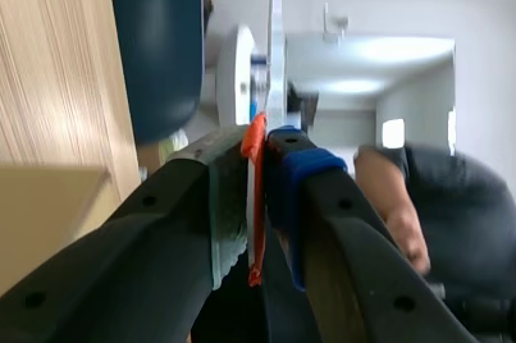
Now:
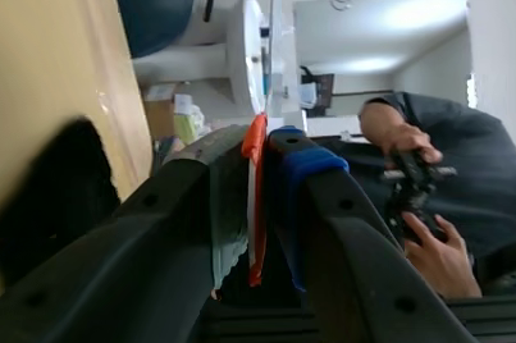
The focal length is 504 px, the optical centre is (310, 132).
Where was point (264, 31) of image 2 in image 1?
[255, 59]
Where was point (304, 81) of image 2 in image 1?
[289, 104]
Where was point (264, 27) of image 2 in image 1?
[255, 56]
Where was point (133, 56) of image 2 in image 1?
[138, 145]
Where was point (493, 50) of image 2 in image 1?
[475, 95]
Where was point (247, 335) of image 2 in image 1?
out of view
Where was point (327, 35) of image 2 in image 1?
[315, 65]
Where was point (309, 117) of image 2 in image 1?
hidden
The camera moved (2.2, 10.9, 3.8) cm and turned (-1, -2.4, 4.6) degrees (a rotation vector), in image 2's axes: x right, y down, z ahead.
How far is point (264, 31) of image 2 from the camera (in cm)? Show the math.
In image 1: (255, 59)
Lens distortion: small
Corrected for the turn = (255, 59) rotated by (1, 2.4, -4.6) degrees = (270, 54)
Shift in y = 54 - 31 = 23 px
Pixels from centre = 54 - 132 = -78 px
Depth = (focal length * move down - pixels from centre * move ahead) / shift = (504 * 10.9 - (-78) * 3.8) / 23 = (5493.6 - (-296.4)) / 23 = 5790 / 23 = 251.7 cm
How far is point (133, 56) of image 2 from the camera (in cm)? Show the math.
In image 1: (138, 145)
Lens distortion: small
Corrected for the turn = (138, 145) rotated by (1, 2.4, -4.6) degrees = (163, 149)
Shift in y = 149 - 56 = 93 px
Pixels from centre = 149 - 132 = 17 px
Depth = (focal length * move down - pixels from centre * move ahead) / shift = (504 * 10.9 - 17 * 3.8) / 93 = (5493.6 - 64.6) / 93 = 5429 / 93 = 58.4 cm
